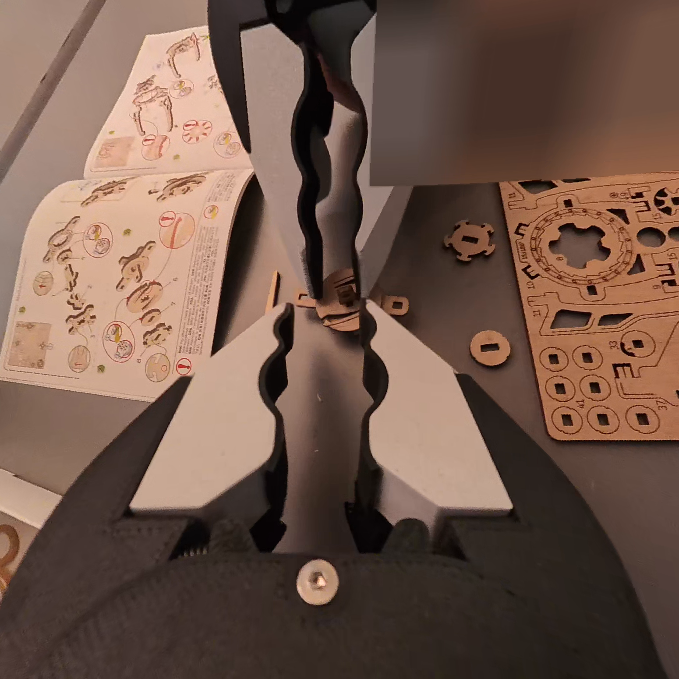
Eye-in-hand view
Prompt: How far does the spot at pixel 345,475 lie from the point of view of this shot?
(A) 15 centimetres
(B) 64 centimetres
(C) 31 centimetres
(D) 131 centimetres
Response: A

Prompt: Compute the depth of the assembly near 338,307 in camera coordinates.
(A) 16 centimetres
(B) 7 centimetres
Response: A

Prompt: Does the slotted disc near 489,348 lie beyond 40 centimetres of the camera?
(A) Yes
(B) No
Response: B

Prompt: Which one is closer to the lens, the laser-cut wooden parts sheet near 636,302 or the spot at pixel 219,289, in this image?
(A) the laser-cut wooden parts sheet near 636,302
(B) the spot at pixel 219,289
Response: A

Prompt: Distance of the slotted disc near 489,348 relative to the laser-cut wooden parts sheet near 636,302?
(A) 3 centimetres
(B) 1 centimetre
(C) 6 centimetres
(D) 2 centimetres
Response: C

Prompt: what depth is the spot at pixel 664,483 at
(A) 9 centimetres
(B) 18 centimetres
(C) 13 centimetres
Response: C

